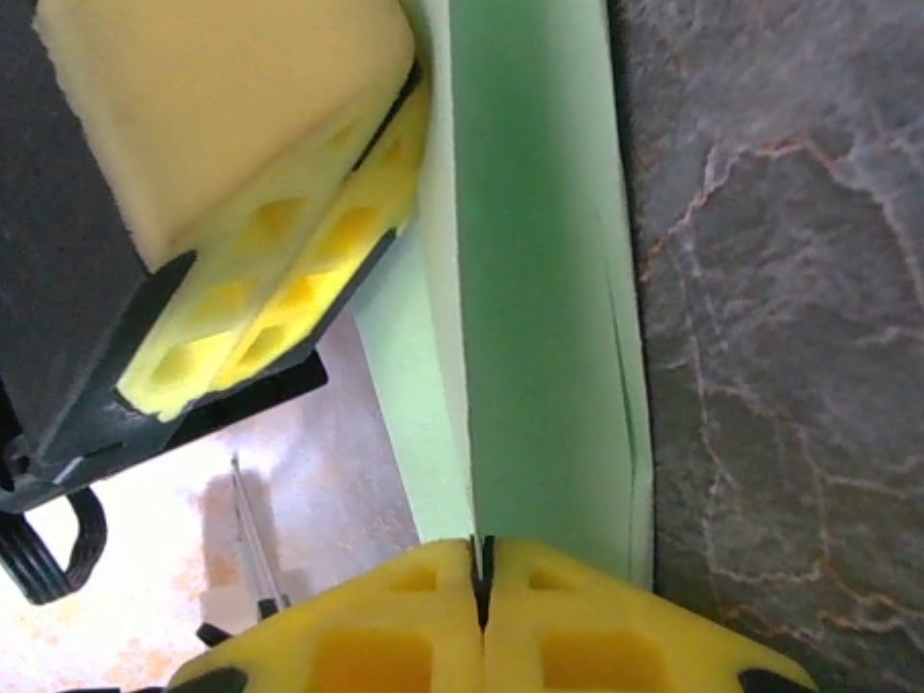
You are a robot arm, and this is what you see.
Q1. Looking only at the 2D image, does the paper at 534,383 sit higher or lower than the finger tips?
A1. higher

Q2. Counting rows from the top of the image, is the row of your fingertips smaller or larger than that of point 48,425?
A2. larger

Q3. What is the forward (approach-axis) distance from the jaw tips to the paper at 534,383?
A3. about 0.4 in

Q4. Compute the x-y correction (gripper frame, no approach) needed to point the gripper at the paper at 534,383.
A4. 0.2 in right; 0.8 in up

